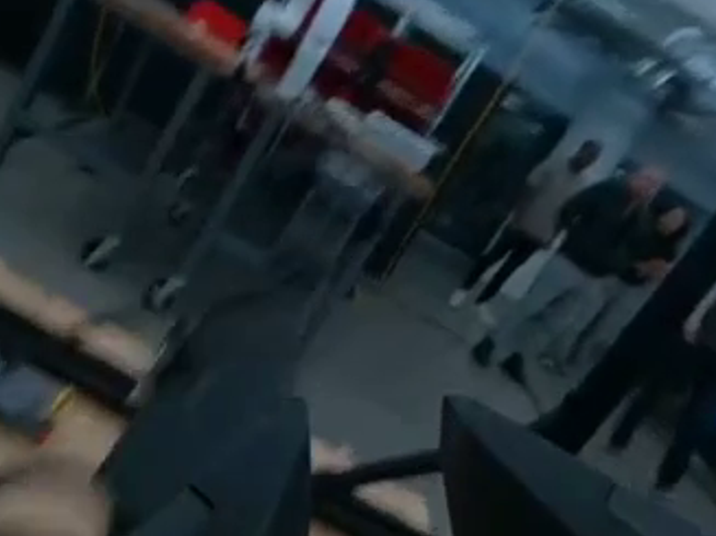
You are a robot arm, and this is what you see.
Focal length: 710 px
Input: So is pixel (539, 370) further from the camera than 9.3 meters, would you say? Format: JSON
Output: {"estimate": false}
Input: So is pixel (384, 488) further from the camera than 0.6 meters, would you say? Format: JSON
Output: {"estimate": true}
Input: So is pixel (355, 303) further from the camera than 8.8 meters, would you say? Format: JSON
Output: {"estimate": false}
